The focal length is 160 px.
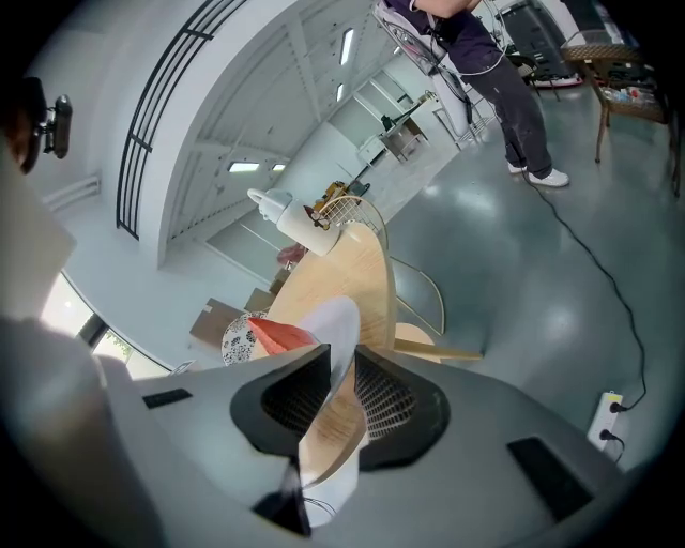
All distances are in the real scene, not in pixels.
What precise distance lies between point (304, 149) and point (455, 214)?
5.854m

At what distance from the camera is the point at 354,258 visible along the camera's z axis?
9.38 inches

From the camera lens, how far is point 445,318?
703 mm

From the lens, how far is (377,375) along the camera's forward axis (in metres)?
0.079

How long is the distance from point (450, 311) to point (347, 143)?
6.182 metres

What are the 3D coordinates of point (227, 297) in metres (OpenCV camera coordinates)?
(-2.041, 0.503, 2.502)

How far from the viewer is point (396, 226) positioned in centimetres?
159.7

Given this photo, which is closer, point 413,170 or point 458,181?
point 458,181

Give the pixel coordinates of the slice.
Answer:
[282, 334]

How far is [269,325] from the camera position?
0.442 ft

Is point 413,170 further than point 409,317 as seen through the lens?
Yes

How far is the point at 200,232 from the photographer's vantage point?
9.258ft

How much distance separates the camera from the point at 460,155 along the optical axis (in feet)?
4.239

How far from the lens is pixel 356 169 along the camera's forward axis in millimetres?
5309

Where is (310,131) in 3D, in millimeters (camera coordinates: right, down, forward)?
(-1062, -4632, 4433)

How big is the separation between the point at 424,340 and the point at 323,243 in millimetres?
448

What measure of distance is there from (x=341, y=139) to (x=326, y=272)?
633.2 centimetres

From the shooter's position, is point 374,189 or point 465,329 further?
point 374,189
